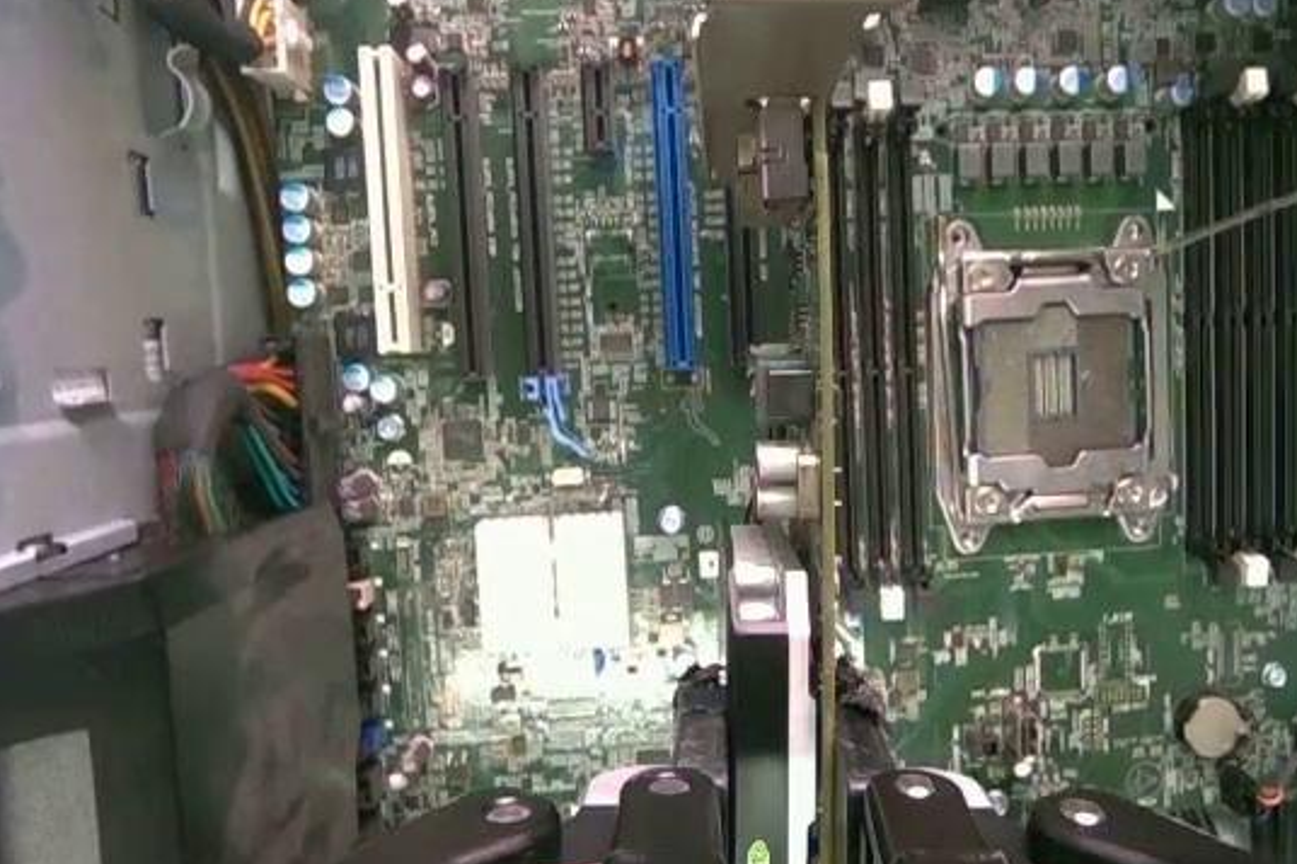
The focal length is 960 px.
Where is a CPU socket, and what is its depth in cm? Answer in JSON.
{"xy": [1051, 419], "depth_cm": 29.7}
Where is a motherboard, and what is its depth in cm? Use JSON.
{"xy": [1082, 565], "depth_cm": 30.4}
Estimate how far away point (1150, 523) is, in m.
0.30
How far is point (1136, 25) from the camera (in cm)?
29.3
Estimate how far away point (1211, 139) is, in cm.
29.3
